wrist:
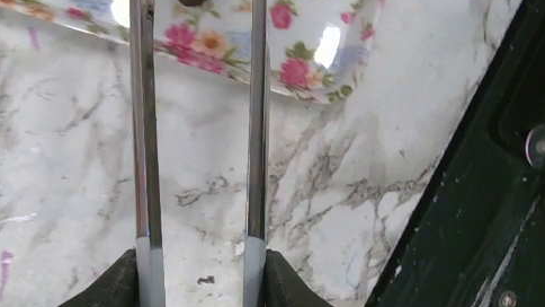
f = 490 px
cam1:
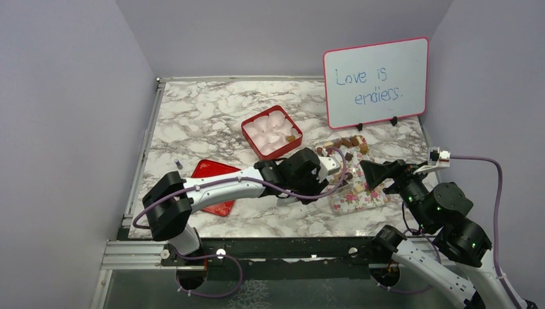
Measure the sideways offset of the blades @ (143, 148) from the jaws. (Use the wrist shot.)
left 1.6 centimeters
